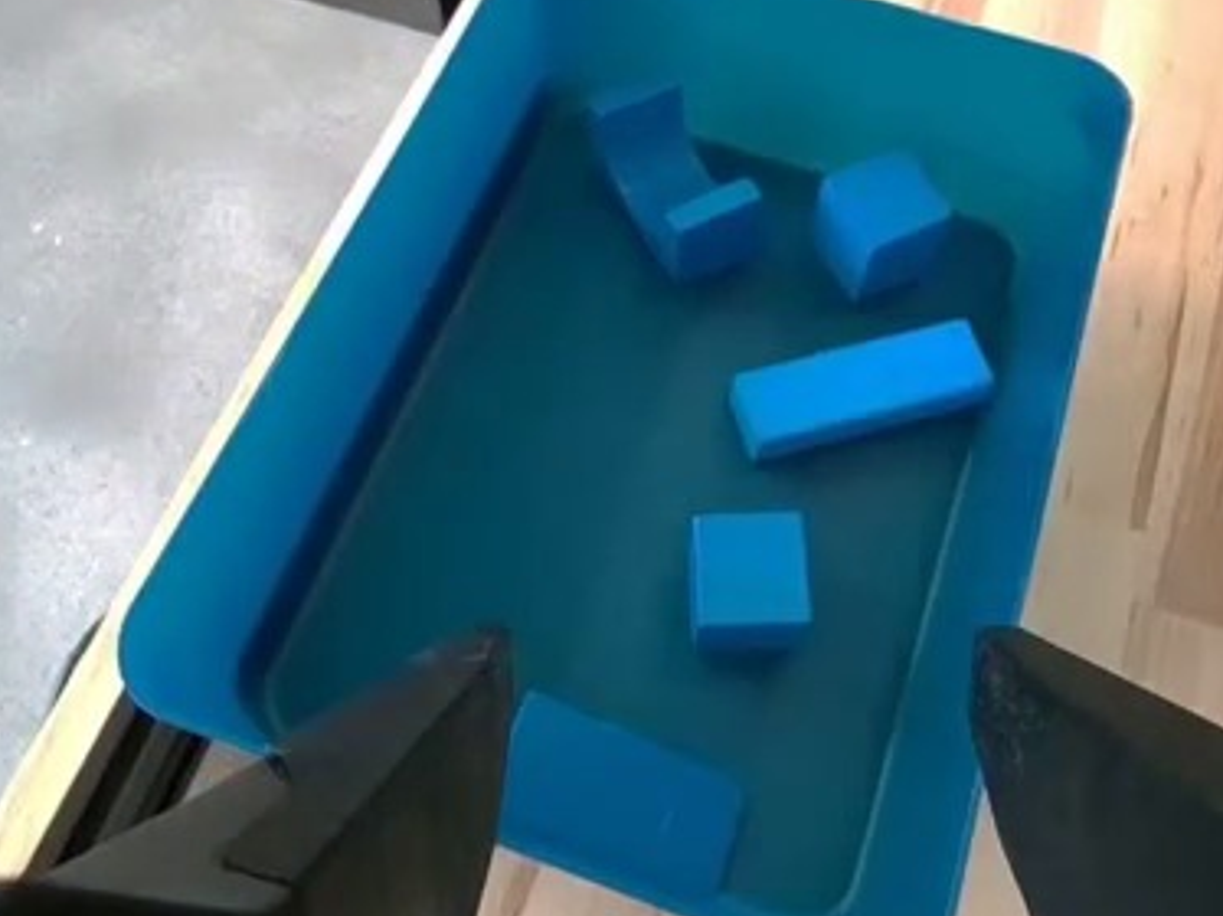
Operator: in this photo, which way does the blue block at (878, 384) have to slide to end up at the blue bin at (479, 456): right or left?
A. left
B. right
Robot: A
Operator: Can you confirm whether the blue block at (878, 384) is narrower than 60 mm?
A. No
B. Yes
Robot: B
